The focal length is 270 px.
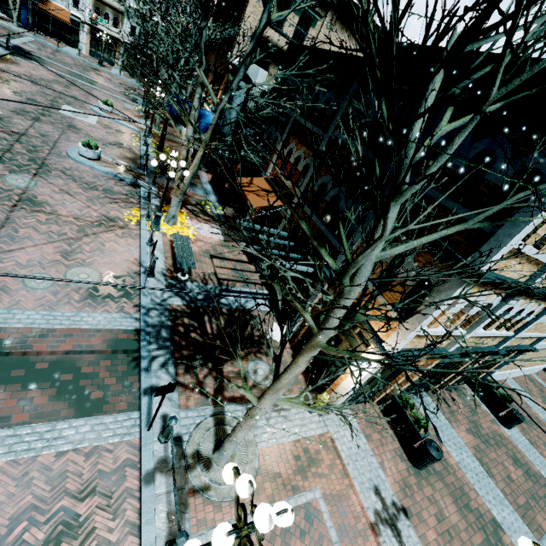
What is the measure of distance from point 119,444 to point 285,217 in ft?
30.9

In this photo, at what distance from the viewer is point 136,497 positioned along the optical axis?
215 inches

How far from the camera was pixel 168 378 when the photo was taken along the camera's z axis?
24.5 ft

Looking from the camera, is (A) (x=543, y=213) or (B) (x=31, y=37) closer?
(A) (x=543, y=213)

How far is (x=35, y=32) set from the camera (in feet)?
99.1

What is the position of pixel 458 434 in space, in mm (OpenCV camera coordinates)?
(7508, 6542, 11047)

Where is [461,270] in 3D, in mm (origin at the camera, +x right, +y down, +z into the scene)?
(2443, -39, 3529)

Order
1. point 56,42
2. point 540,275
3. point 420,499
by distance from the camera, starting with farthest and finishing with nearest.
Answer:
point 56,42
point 420,499
point 540,275

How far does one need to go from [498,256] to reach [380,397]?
6.78 m

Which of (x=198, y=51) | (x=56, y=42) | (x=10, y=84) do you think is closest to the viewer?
(x=198, y=51)

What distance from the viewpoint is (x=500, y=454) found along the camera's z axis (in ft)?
37.0

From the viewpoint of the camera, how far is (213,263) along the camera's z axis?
12.6 metres

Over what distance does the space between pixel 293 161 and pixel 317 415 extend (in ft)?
35.9

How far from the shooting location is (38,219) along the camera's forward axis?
1002 cm

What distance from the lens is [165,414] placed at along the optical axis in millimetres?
6758

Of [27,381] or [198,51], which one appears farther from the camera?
[198,51]

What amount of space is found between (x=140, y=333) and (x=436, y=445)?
9941 millimetres

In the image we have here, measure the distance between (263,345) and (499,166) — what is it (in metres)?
8.24

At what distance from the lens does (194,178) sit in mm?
19484

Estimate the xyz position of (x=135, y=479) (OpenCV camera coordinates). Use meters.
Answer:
(-2.86, 4.27, 5.66)

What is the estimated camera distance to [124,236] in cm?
1141

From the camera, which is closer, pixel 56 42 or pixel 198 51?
pixel 198 51

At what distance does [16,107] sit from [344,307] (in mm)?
23051
